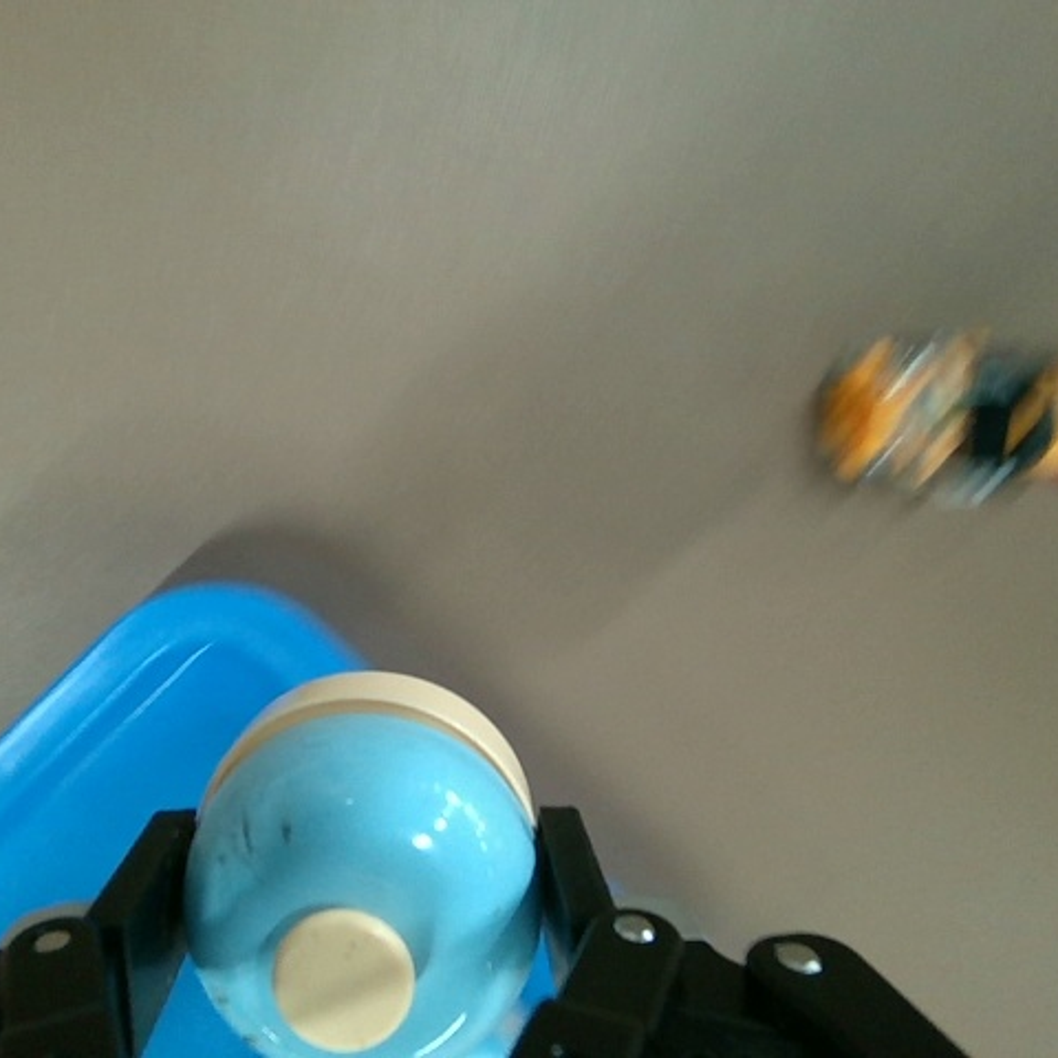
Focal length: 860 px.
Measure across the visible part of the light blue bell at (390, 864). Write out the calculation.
True span ≈ 5.5 cm
Endpoints: (188, 864), (536, 864)
Span in pixels = 536 - 188 = 348 px
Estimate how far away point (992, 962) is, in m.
0.311
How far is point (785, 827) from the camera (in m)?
0.288
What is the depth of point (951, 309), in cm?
25.3
